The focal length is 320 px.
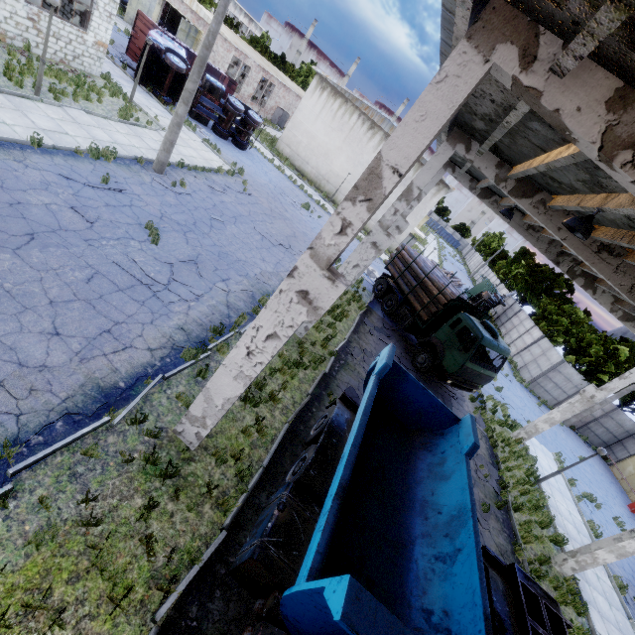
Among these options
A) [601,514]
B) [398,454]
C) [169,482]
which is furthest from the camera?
[601,514]

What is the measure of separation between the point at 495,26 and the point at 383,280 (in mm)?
17220

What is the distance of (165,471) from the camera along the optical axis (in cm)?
573

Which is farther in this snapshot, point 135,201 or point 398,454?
point 135,201

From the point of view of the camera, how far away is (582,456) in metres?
23.8

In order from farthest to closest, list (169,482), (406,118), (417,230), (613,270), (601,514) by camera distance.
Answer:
(417,230) > (601,514) > (613,270) > (169,482) > (406,118)

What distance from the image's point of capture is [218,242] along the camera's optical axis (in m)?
13.1

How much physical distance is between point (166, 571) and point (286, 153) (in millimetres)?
34849

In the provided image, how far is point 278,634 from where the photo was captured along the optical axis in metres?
4.10

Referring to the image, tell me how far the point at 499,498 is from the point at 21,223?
18.0 metres

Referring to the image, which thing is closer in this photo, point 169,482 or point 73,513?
point 73,513

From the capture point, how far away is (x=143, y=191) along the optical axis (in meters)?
12.3

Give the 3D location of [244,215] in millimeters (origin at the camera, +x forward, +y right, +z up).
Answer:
(16688, -3833, 5345)

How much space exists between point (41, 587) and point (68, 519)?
80 cm

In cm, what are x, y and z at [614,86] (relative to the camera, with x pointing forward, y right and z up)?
(286, 267, 207)

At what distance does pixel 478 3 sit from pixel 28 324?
8.56 metres

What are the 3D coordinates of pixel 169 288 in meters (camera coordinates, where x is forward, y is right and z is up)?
(9.41, -4.40, 0.87)

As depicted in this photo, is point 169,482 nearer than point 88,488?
No

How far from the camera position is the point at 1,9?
1320 centimetres

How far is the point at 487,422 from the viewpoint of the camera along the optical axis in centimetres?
1666

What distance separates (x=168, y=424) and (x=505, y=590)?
8.33 meters

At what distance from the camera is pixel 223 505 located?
20.1ft

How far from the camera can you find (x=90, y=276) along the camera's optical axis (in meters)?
8.05
